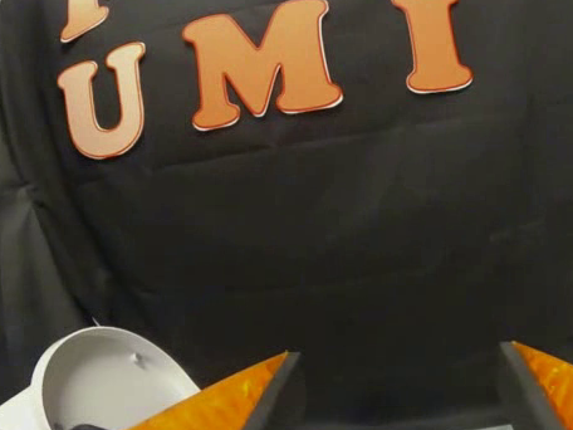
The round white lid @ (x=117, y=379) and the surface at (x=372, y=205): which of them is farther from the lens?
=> the surface at (x=372, y=205)
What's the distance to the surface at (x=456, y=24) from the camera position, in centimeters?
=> 93.0 cm
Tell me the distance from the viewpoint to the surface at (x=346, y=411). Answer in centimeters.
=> 117.0 cm
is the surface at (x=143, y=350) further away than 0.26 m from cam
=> yes
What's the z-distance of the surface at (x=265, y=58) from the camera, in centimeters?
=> 99.7 cm
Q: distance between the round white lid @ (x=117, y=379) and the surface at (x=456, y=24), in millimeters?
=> 1197 mm
